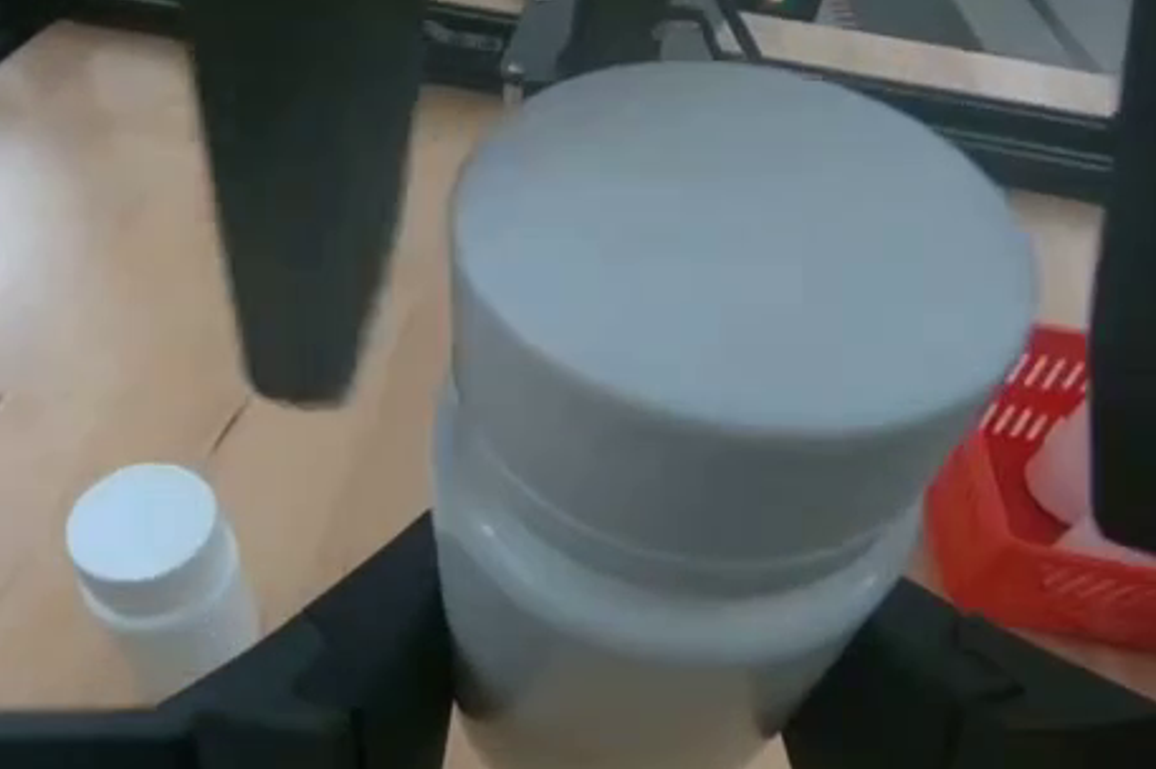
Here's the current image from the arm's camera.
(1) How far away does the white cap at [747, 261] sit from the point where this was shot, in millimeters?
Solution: 53 millimeters
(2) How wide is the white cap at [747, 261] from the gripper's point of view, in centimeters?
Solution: 4 centimeters
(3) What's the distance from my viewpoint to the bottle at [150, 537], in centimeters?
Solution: 20 centimeters
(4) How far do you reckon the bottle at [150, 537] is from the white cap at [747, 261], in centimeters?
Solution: 19 centimeters
